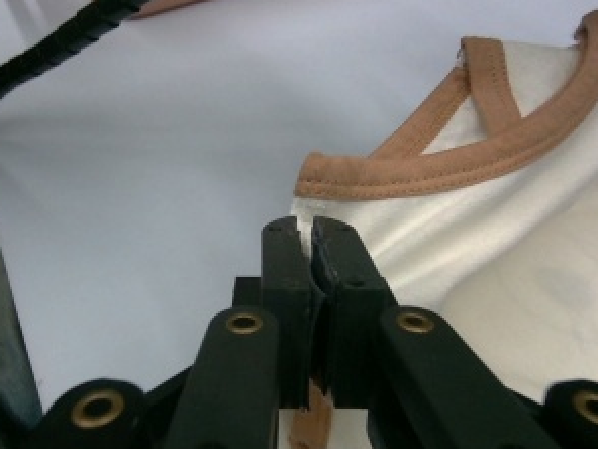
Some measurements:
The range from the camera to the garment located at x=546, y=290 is 7.6 inches.
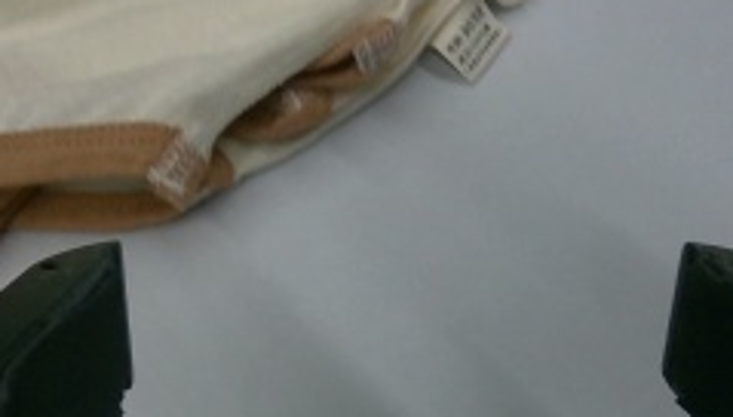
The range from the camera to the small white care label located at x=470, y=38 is 6.7 inches.
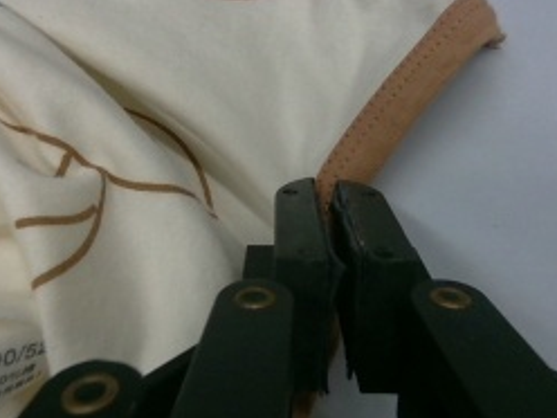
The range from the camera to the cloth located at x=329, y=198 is 3.9 inches.
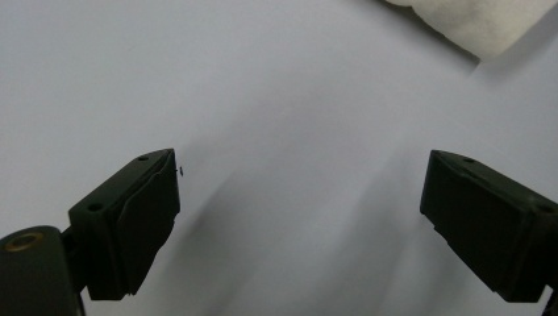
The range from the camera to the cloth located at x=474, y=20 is 5.2 inches.
